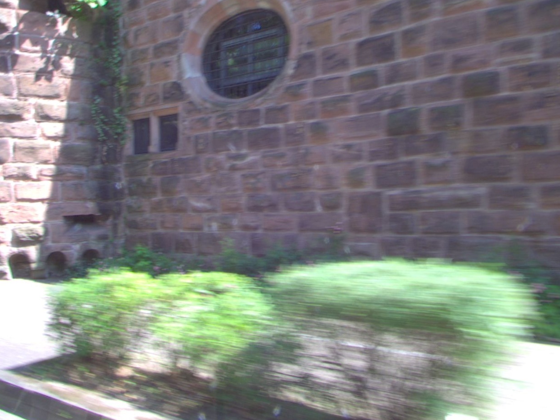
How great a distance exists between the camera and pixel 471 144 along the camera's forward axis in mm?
6647

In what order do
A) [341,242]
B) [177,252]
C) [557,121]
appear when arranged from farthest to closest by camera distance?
[177,252]
[341,242]
[557,121]

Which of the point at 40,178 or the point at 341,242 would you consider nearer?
the point at 341,242

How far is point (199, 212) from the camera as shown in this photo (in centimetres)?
942

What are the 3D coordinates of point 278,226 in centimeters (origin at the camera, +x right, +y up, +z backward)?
(-3, -30, -838)

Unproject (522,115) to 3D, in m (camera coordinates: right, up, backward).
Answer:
(3.41, 1.27, -6.31)

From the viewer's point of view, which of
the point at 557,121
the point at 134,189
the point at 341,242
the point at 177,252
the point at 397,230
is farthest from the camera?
the point at 134,189

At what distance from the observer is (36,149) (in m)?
9.52

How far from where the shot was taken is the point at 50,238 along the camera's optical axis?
9.63m

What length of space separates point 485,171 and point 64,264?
8.88m

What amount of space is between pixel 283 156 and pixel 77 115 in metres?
4.90

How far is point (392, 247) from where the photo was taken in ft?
23.8

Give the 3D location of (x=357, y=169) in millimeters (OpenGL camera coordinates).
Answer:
(1305, 650, -7560)

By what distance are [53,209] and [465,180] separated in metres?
8.19

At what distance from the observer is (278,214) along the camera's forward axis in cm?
843

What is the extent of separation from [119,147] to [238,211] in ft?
11.9

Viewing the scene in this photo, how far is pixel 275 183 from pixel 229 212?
1.22 meters

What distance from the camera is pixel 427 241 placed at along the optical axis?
6.99 m

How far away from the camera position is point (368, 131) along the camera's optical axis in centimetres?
747

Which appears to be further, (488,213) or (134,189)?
(134,189)

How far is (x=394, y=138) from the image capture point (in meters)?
7.29

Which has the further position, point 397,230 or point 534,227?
point 397,230

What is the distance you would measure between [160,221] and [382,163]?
17.2 feet
